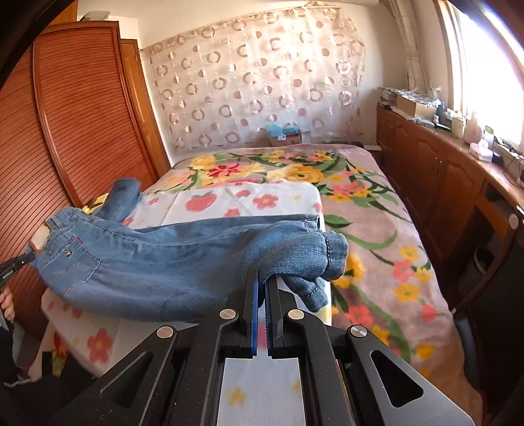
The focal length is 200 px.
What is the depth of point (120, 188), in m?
0.481
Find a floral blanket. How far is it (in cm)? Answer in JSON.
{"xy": [388, 292], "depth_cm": 44.9}
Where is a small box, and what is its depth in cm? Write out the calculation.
Position in the image: (293, 138)
Opposite edges: (270, 141), (301, 138)
Size in the image = √((301 - 270)² + (141 - 138)²) = 31 px
True size ≈ 29.4 cm
Distance = focal length × true size / size in the image = 200 × 29.4 / 31 = 189.7 cm
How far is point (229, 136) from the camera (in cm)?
204.8
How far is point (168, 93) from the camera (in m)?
1.756
